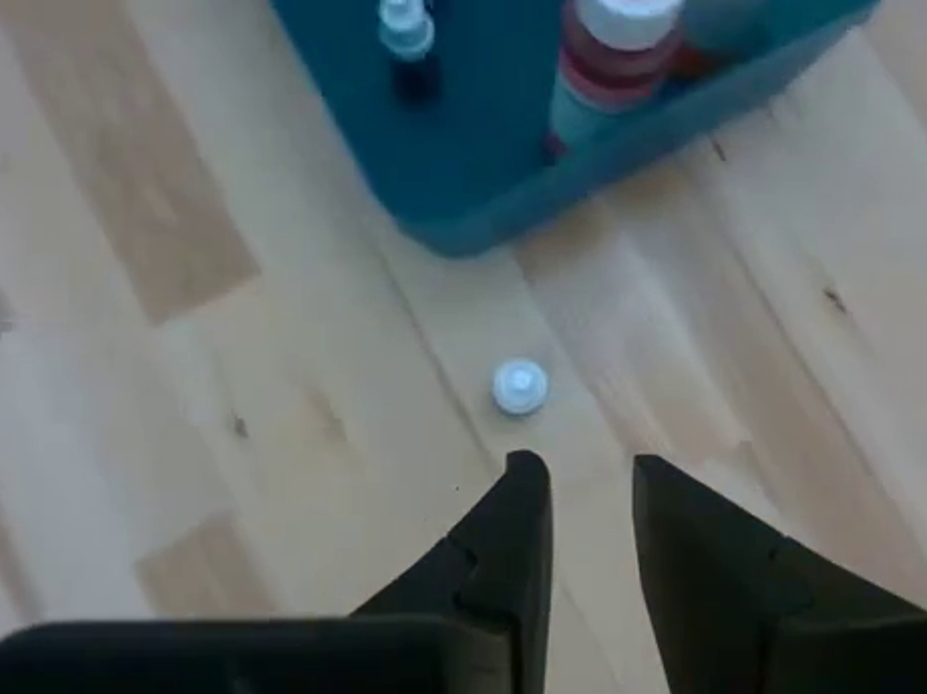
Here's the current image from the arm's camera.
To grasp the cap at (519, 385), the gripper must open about 0.7 inches.
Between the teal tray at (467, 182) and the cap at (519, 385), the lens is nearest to the cap.
